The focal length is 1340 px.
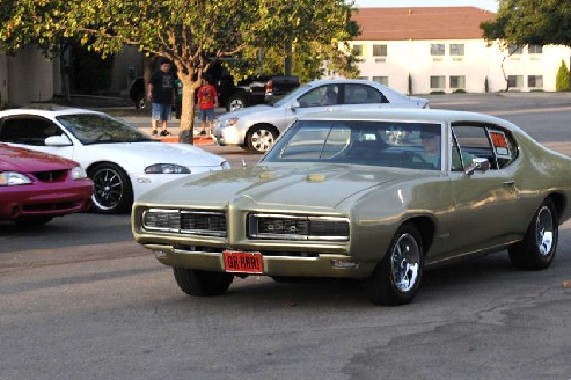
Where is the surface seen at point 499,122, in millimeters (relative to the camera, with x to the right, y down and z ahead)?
(1809, -572, 11277)

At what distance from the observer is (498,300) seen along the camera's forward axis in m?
9.67

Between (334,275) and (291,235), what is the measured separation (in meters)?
0.39

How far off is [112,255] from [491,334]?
497cm

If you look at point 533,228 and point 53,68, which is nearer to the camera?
point 533,228

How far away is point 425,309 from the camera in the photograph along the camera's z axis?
363 inches

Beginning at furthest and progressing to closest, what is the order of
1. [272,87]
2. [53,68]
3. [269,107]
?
[53,68]
[272,87]
[269,107]

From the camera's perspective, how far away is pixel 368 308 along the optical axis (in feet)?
30.4

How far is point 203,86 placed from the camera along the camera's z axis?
1265 inches

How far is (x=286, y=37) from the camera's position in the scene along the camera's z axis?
2916cm

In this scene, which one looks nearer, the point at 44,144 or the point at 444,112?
the point at 444,112

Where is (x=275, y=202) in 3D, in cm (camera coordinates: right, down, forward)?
(-7, 8, 896)

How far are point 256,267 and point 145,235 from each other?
3.11 ft

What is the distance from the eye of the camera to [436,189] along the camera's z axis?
9.66m

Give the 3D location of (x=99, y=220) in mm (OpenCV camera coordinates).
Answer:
(-2160, 355, 15523)

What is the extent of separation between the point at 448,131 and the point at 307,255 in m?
1.98

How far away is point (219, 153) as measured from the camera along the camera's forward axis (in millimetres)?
27881

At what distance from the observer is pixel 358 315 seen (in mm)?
9005

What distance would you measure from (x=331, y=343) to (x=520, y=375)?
1.33 meters

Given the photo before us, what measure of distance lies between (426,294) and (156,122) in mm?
23145

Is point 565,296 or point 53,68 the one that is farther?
point 53,68

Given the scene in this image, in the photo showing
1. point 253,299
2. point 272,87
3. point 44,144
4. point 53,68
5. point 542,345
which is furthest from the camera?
point 53,68

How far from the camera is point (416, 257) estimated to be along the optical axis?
371 inches
